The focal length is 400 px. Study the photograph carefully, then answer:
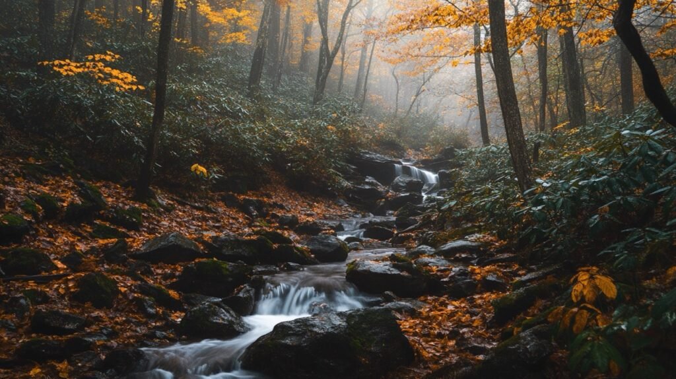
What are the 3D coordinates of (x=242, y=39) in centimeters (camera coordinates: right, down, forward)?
(-520, -819, 2191)

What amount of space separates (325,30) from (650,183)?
19.8m

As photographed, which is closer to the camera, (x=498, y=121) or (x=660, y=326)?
(x=660, y=326)

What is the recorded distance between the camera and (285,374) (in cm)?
430

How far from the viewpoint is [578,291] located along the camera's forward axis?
8.27 feet

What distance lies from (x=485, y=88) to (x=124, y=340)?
155 ft

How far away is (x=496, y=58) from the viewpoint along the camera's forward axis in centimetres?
704

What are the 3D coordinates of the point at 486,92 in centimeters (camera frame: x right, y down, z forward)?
(1763, -1153, 4759)

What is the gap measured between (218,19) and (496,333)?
64.4ft

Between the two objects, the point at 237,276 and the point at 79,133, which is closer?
the point at 237,276

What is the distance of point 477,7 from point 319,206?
781cm

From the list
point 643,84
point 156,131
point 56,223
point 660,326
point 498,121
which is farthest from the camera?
point 498,121

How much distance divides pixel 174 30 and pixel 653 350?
2131 centimetres

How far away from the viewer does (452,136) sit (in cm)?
2609

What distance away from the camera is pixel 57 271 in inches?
215

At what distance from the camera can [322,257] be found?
904 cm

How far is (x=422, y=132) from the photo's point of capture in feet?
96.9

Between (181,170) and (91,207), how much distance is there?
351cm

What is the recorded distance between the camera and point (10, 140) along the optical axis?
28.1 feet

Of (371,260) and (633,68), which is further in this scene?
(633,68)

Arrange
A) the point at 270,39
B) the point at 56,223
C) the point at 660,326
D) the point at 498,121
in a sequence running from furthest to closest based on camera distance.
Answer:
the point at 498,121, the point at 270,39, the point at 56,223, the point at 660,326

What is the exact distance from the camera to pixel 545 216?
181 inches

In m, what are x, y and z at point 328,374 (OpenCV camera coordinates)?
(-0.10, 1.91, 4.14)
